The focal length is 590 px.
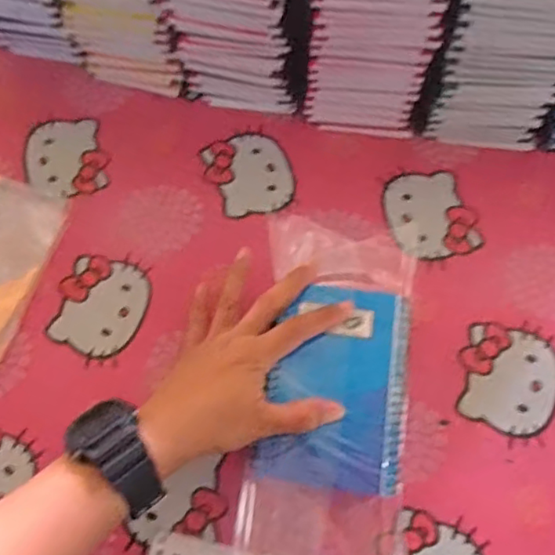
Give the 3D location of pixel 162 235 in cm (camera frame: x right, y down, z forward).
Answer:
(-9.7, -3.6, 49.1)

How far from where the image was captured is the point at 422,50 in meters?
0.427

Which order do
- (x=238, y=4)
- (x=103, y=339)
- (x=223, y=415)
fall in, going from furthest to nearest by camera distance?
(x=103, y=339) > (x=238, y=4) > (x=223, y=415)

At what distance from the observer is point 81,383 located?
1.481 feet

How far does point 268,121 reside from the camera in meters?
0.524

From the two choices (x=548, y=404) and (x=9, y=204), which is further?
(x=9, y=204)

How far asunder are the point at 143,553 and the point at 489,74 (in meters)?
0.427

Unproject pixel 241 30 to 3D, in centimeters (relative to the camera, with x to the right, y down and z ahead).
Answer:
(-2.7, -18.8, 43.7)

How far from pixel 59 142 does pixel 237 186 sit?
168mm

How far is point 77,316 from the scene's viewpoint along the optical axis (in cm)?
46.9

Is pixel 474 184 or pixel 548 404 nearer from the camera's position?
pixel 548 404

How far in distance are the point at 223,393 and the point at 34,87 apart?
360 mm

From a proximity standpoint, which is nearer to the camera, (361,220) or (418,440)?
(418,440)

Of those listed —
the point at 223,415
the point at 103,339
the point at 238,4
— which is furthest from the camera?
the point at 103,339

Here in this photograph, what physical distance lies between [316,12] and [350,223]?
0.544ft

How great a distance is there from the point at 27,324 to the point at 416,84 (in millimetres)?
361

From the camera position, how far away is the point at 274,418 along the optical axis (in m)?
0.370

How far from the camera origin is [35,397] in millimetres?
449

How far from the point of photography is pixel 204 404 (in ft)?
1.187

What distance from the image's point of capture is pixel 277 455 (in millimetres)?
380

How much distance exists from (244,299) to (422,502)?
18.9cm

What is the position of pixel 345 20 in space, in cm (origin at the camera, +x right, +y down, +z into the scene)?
(4.8, -18.4, 41.4)

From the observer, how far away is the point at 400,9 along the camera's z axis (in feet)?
1.301
